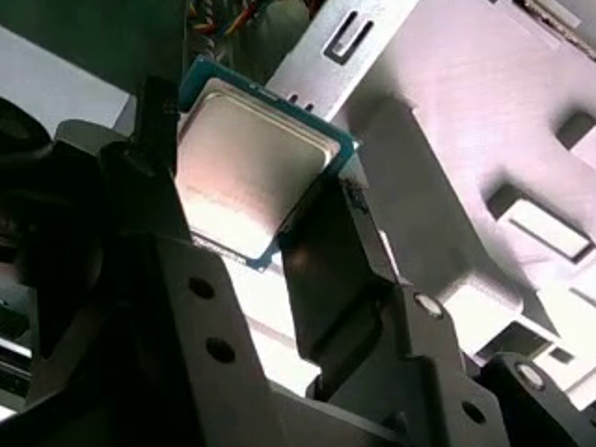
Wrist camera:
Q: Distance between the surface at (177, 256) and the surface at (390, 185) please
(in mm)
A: 225 millimeters
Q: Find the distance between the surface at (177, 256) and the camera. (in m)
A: 0.090 meters
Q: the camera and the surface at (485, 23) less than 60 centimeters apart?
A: yes
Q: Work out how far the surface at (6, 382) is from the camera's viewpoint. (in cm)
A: 20.8 centimeters
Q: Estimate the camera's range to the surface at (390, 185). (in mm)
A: 309 millimeters
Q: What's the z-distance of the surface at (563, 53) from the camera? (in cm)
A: 35.0 centimeters
